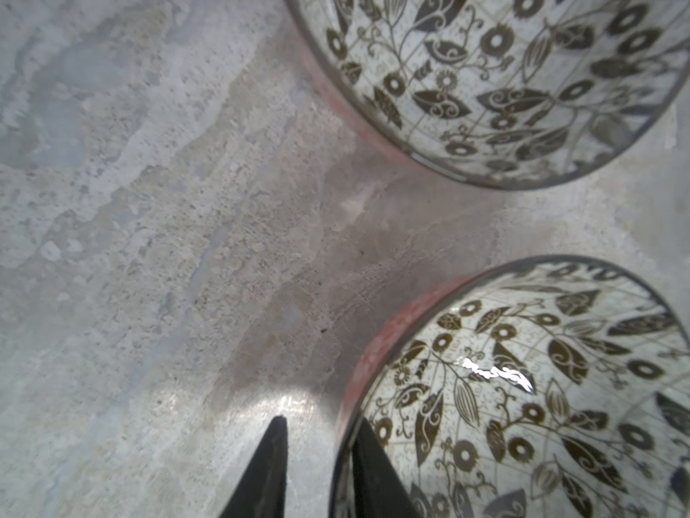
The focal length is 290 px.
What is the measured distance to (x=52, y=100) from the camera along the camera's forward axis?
0.09 m

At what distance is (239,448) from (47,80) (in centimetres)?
14.3

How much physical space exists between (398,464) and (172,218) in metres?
0.12

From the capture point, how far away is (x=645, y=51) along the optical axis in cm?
8.7

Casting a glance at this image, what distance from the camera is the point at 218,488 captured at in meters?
0.12

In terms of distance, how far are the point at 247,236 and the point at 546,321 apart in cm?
11.6

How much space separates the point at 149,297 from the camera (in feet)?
0.34

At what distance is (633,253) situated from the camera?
0.540 feet

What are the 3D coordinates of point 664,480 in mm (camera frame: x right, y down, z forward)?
(108, 70, 106)

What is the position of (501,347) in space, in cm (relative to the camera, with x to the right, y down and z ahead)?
(6.2, 3.3, 12.1)

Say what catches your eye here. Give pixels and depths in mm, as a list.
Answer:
- dark-leaf bowl (542, 394): 123 mm

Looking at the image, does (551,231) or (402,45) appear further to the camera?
(551,231)

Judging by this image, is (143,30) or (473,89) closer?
(143,30)

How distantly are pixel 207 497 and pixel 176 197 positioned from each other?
11.5 centimetres

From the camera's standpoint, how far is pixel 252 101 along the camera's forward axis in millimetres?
106

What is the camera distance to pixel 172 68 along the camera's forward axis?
0.10 m

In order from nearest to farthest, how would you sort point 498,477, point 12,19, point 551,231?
point 12,19 → point 498,477 → point 551,231

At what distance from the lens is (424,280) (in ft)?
0.44
